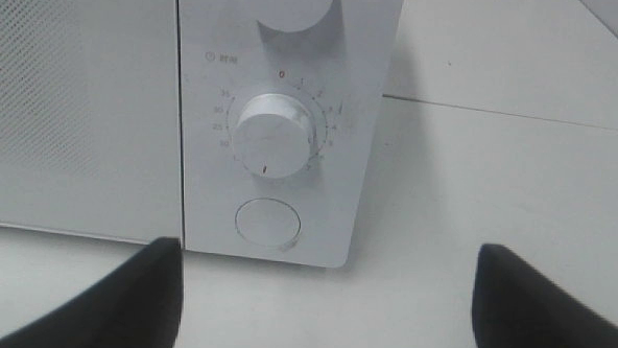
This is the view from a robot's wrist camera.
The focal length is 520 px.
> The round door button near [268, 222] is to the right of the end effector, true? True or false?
false
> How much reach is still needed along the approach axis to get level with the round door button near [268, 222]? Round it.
15 cm
